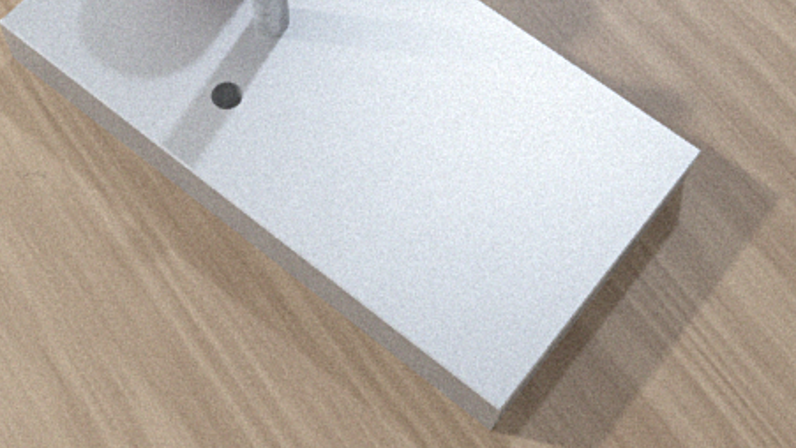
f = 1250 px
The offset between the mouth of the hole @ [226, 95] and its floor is 0.01 m.
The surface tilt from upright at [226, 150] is 90 degrees.
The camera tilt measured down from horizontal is 66 degrees.
